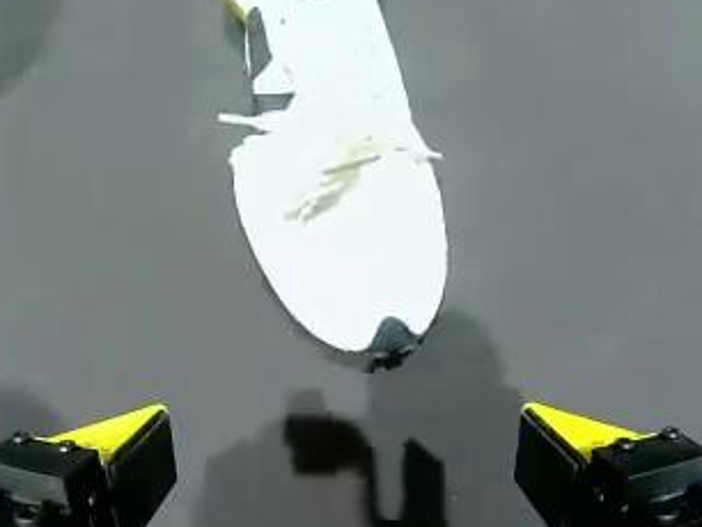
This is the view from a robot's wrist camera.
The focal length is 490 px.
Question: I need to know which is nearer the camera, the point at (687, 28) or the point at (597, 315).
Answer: the point at (597, 315)

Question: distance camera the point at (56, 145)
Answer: 31.9 centimetres

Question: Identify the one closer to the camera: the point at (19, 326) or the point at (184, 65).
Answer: the point at (19, 326)

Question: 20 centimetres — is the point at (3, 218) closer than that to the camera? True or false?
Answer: false

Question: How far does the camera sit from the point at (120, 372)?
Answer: 26.7 centimetres

